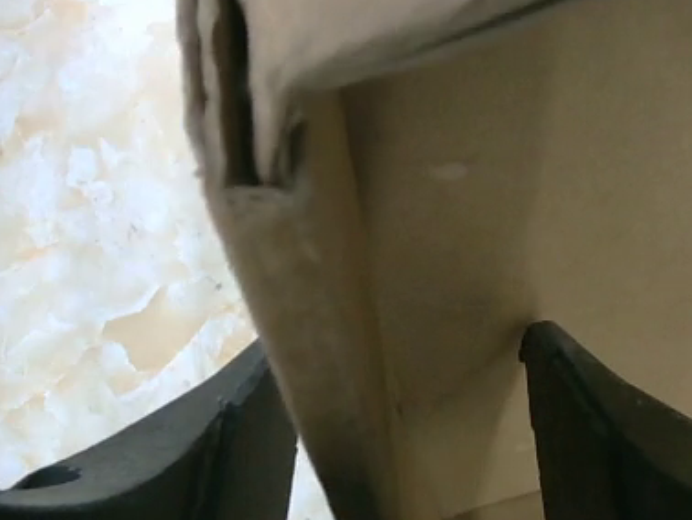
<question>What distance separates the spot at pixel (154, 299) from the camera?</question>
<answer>Somewhere near 11.5in.</answer>
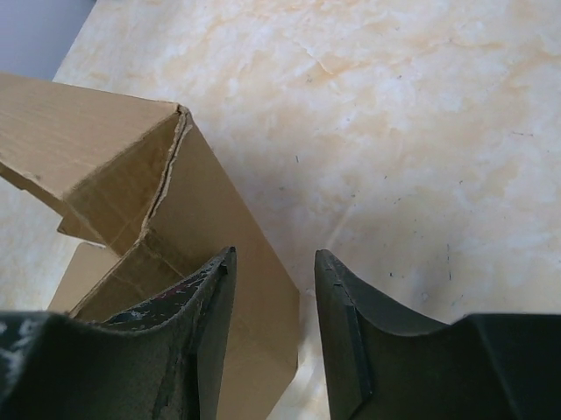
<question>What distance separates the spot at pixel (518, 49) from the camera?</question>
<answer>Somewhere near 9.7in.</answer>
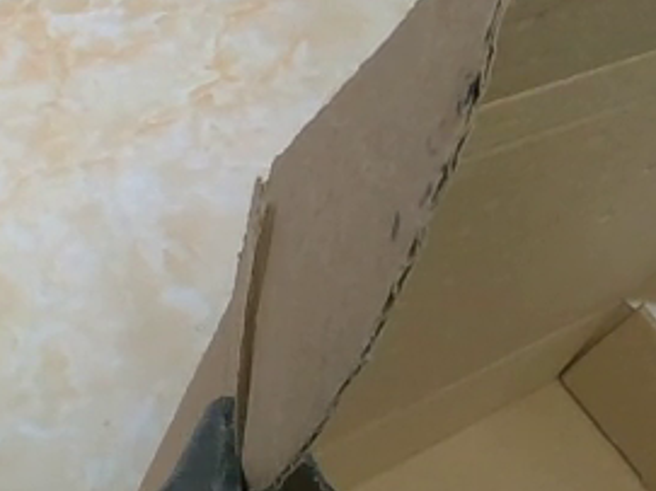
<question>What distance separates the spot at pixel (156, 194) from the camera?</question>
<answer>Somewhere near 18.8in.</answer>
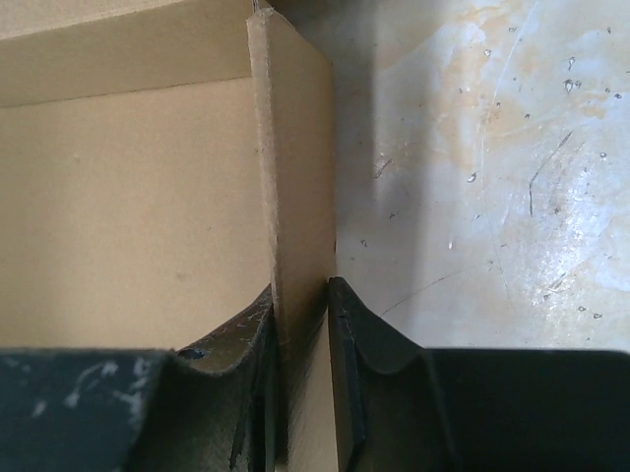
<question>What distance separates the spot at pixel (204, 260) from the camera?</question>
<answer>Somewhere near 8.1in.</answer>
